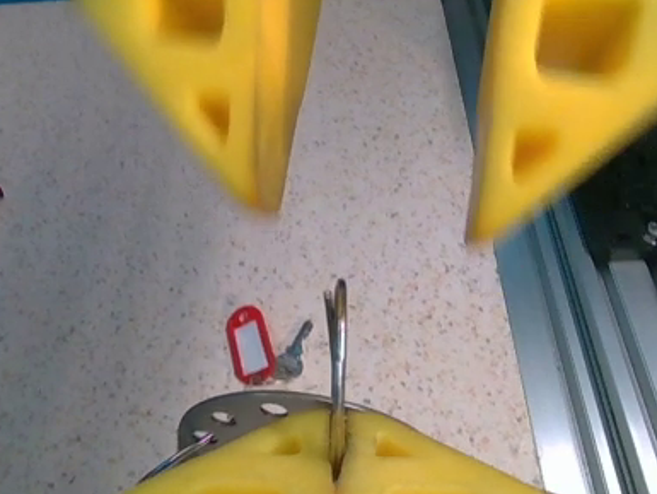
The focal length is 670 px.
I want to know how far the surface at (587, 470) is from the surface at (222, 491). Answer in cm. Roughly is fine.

29

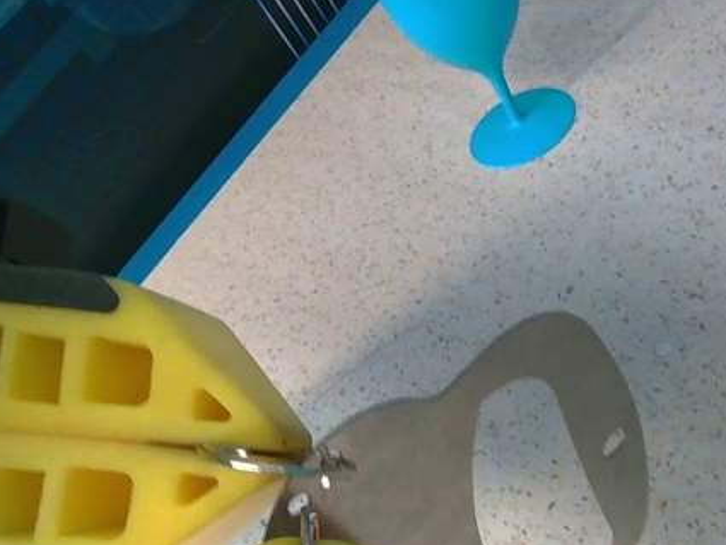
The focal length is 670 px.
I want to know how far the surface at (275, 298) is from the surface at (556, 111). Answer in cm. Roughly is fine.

24

